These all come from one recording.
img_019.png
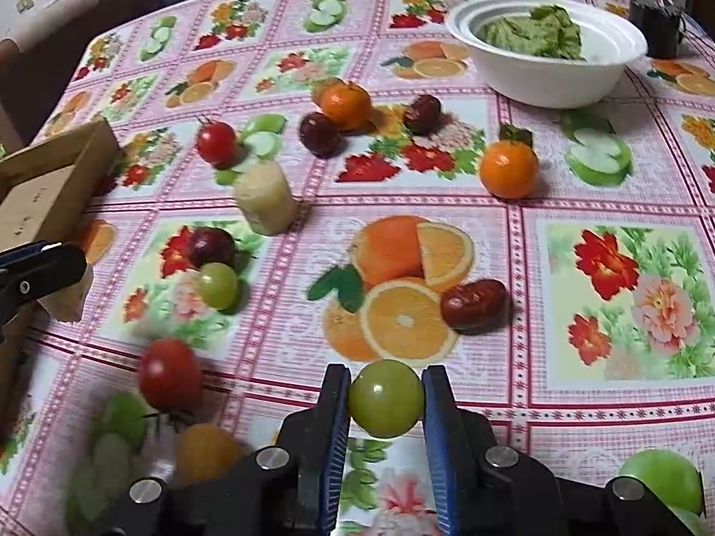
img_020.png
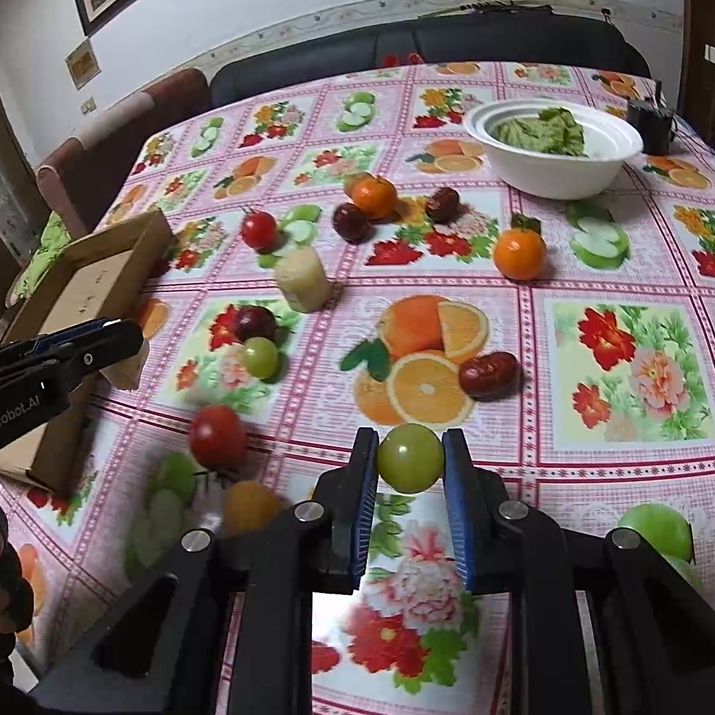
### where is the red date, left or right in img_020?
Right

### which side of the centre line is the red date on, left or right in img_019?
Right

